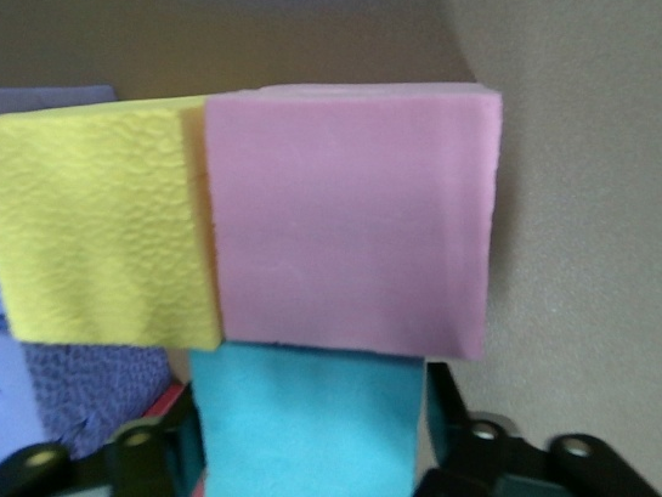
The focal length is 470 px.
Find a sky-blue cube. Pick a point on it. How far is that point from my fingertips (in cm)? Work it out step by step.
Where the fingertips would meet: pixel (324, 378), depth: about 16.4 cm
Sky-blue cube: pixel (307, 424), depth: about 11.8 cm
Ahead = object depth - fingertip depth = 11.8 - 16.4 = -4.6 cm
Right of the fingertips: about -0.1 cm
Down from the fingertips: about -0.5 cm
Total distance = sqrt(ahead^2 + right^2 + down^2) = sqrt((-4.6)^2 + (-0.1)^2 + (-0.5)^2) = 4.6 cm
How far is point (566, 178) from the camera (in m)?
0.15
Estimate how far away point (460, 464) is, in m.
0.10
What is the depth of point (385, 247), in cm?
10.0
